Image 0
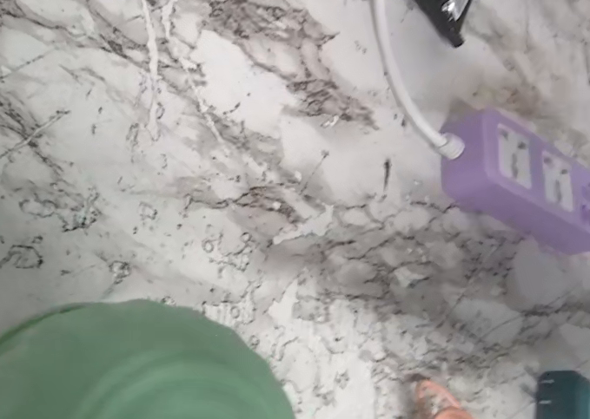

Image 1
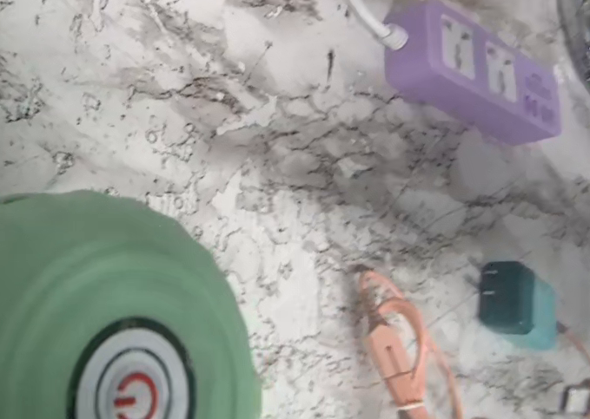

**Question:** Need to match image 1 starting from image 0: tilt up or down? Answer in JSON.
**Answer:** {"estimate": "down"}

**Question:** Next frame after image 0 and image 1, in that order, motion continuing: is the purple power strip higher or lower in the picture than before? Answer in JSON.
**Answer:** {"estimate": "higher"}

